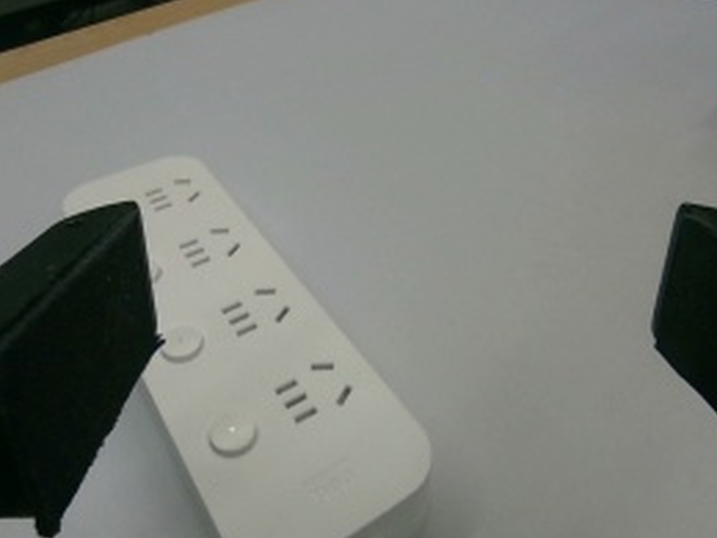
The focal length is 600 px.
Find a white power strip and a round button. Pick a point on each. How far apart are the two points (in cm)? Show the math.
White power strip: pixel (301, 445), depth: about 18.4 cm
Round button: pixel (233, 431), depth: about 18.6 cm
Difference across the image: about 2.2 cm
Depth difference = 18.6 - 18.4 = 0.2 cm
Total distance = sqrt(difference across the image^2 + depth difference^2) = sqrt(2.2^2 + 0.2^2) = 2.2 cm
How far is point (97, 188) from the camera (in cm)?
27.9
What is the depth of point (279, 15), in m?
0.53
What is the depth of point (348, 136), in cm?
37.7
